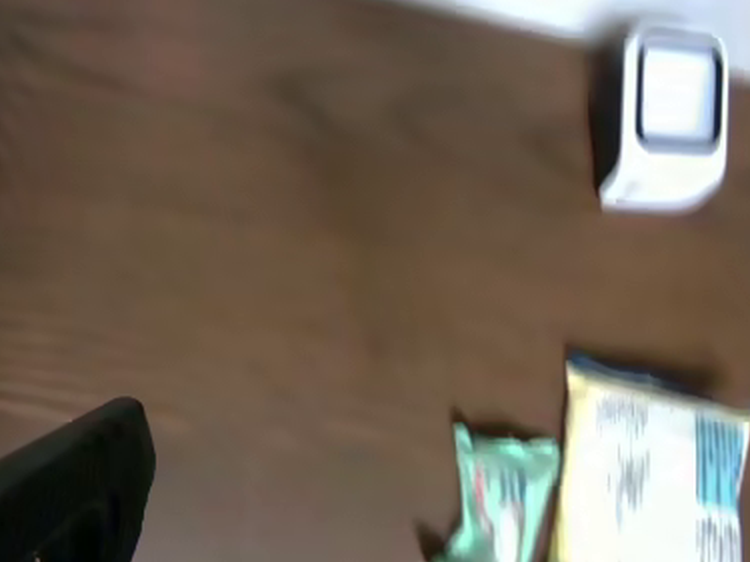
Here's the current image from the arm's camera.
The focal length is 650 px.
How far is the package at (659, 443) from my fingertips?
I'd put it at 14.2 inches.
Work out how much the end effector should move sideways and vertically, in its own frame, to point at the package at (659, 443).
Move the gripper 5.0 inches right and 9.6 inches down.
